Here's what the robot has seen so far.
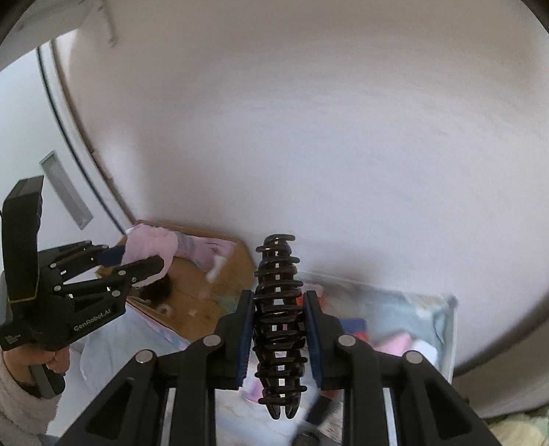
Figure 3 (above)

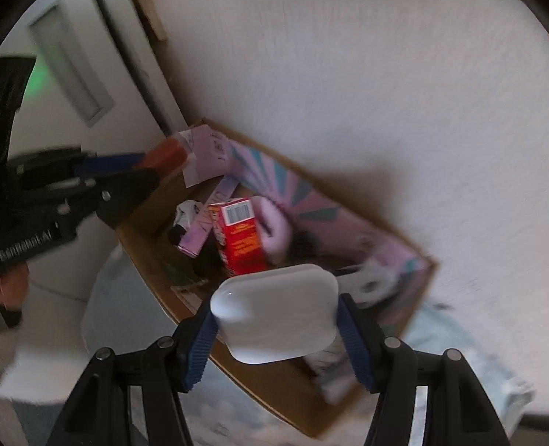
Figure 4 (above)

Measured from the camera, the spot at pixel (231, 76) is 19.4 centimetres away.
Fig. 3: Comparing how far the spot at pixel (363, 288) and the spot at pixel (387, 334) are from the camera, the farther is the spot at pixel (363, 288).
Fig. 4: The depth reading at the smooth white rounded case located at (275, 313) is 9.4 centimetres.
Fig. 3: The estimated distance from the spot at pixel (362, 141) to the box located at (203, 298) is 26.5 centimetres.
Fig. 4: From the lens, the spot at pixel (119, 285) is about 30.2 centimetres away.
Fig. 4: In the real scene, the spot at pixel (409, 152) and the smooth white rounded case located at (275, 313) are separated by 13.0 centimetres, point to point.
